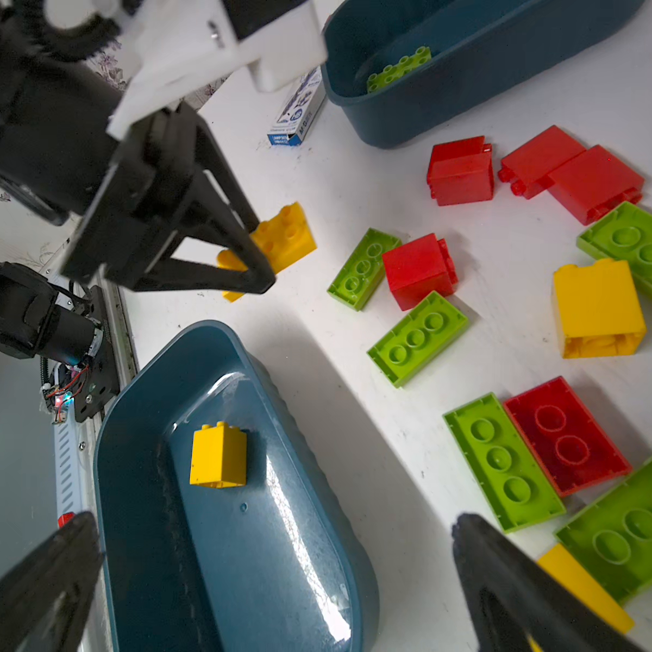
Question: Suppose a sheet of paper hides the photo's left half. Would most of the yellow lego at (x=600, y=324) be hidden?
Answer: no

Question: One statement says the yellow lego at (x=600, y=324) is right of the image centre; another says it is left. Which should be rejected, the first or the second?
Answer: the second

